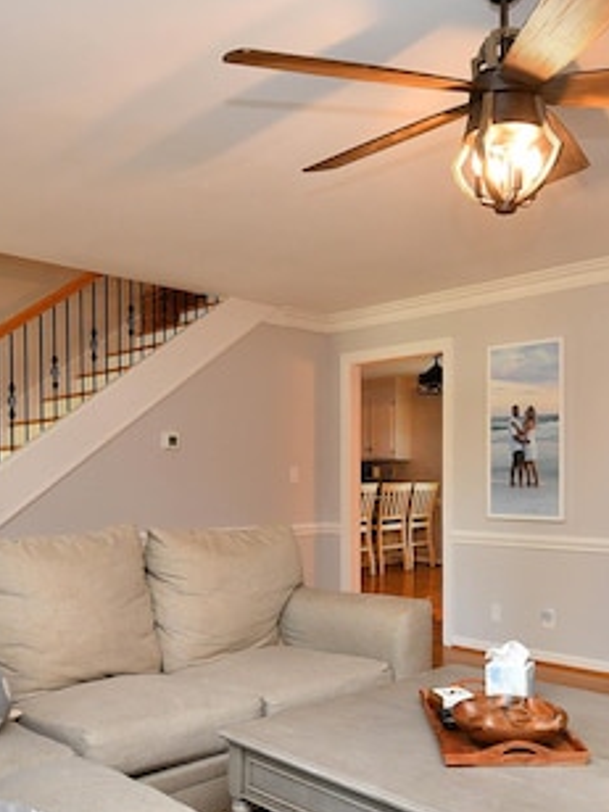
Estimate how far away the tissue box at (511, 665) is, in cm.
204.1
